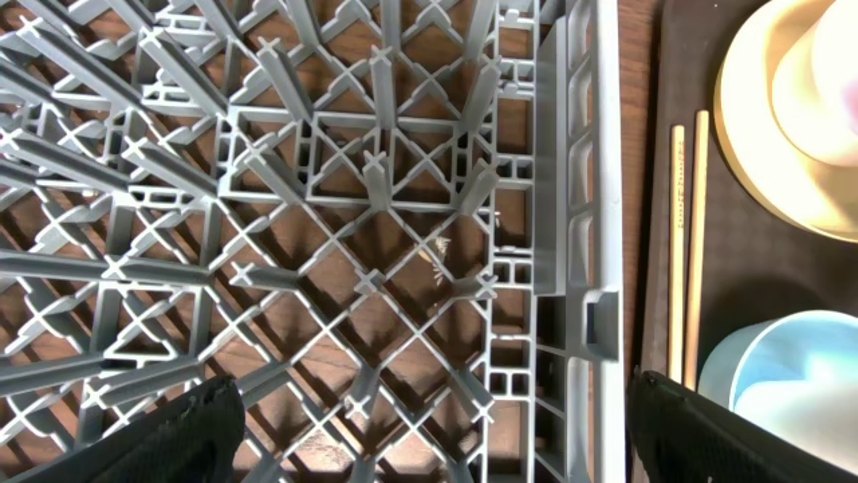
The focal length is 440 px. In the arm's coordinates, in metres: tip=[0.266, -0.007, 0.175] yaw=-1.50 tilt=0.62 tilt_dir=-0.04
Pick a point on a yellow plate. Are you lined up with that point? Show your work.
Yellow plate: at (806, 189)
Where the gripper would land, going straight down: (406, 343)
Offset right in the picture ≈ 0.279 m
Offset up in the picture ≈ 0.107 m
Picture right, in the arm's axes = (cos(yaw), sin(yaw)) = (cos(-1.50), sin(-1.50)) = (0.071, -0.997)
Picture up, in the arm's axes = (-sin(yaw), cos(yaw)) = (0.997, 0.071)
Move = offset right × picture right + offset up × picture up = 0.279 × (0.071, -0.997) + 0.107 × (0.997, 0.071) = (0.126, -0.271) m
Target = tip + move = (0.266, -0.007) + (0.126, -0.271) = (0.392, -0.278) m
Length of the move = √(0.126² + (-0.271)²) = 0.299 m
Lined up (within 0.02 m)? 0.299 ≥ 0.02, so no
